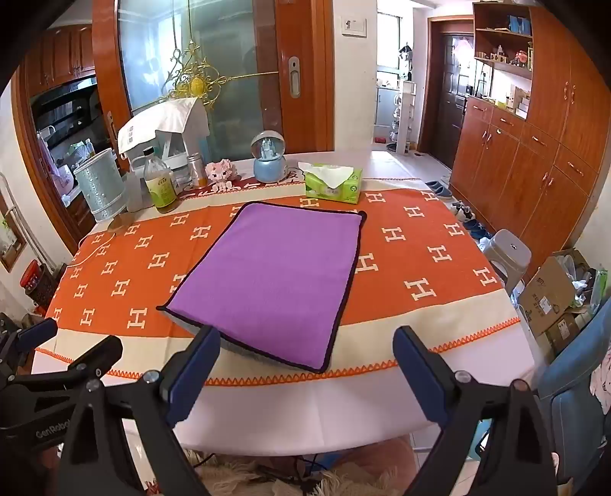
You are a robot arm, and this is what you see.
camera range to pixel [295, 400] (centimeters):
26.5
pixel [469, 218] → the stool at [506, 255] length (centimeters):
92.7
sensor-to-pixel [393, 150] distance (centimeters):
283.9
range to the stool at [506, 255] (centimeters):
90.7
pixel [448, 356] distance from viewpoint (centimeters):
28.5
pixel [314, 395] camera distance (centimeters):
26.9
